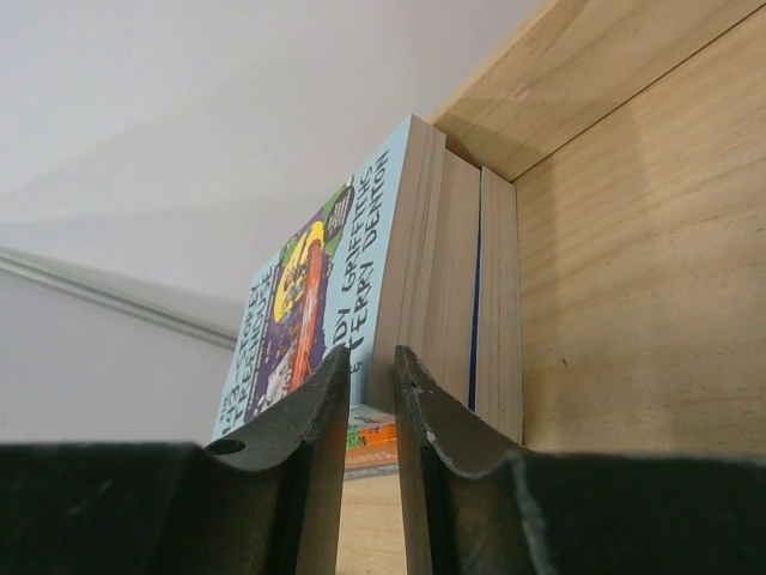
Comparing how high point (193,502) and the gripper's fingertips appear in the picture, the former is lower.
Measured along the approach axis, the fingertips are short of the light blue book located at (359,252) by 2 in.
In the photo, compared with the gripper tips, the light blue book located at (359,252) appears higher.
